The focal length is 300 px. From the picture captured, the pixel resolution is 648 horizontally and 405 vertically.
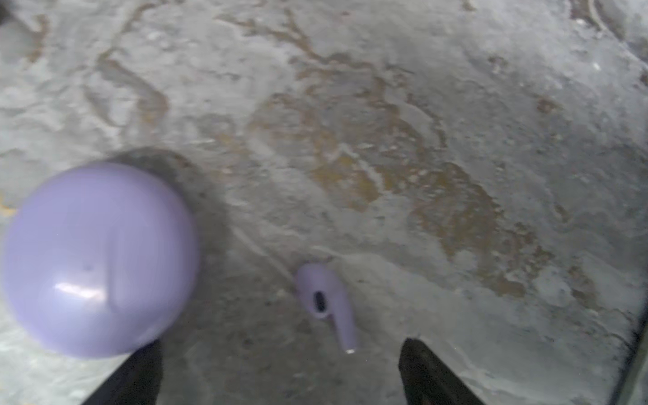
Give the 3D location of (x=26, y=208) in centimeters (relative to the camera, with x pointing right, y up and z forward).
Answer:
(-8.1, -0.2, 7.1)

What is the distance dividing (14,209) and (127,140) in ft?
0.127

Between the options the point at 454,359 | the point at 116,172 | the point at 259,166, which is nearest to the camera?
the point at 116,172

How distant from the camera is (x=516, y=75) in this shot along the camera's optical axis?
0.124m

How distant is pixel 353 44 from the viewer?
10.6 cm

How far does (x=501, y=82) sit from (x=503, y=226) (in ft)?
0.166

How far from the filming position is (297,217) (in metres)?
0.104

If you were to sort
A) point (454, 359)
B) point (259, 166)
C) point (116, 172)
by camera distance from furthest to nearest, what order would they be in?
1. point (454, 359)
2. point (259, 166)
3. point (116, 172)

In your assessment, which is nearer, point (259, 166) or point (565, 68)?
point (259, 166)

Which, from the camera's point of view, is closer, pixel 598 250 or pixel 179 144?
pixel 179 144

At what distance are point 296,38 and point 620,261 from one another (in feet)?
0.498

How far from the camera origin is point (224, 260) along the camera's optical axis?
0.098m

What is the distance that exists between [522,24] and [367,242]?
3.83 inches

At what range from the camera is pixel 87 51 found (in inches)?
3.25

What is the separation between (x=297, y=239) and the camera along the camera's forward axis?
0.343 feet

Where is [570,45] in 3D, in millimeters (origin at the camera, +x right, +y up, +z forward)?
(94, 57, 129)

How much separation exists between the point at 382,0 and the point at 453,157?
58 mm

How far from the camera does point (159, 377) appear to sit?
0.288ft

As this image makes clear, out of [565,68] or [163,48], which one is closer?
[163,48]

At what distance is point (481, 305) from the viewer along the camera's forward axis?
0.125 metres

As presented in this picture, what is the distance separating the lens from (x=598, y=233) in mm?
137

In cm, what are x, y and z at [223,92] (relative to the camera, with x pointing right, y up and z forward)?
(-3.4, 3.4, 9.5)

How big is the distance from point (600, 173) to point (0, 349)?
0.220 meters
